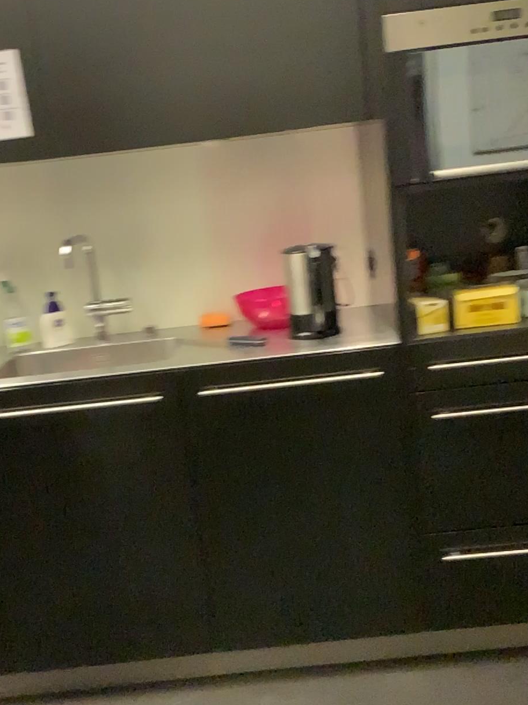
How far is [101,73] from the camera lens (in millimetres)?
2397

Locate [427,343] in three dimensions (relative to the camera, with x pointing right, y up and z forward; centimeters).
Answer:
(41, 2, 230)

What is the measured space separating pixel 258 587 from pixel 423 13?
1.47 metres

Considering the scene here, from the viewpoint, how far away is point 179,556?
240 centimetres

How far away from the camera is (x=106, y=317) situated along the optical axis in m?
2.86

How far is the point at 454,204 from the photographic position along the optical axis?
2.73 meters

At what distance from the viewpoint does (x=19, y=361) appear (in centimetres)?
251

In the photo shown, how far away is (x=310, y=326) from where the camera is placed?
2.41 m

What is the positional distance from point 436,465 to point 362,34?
1057 mm

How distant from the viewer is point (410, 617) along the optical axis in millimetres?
2459

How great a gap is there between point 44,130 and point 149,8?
1.35ft

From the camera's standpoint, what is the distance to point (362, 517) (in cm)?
238

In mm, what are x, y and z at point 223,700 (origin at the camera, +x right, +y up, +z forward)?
(-107, -918, 2425)

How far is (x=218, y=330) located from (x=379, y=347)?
0.68 metres

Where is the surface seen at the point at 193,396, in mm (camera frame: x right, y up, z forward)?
(-177, -108, 2305)

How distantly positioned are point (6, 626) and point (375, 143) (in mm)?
1603

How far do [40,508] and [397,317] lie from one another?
1047mm

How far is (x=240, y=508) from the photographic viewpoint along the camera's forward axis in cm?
237
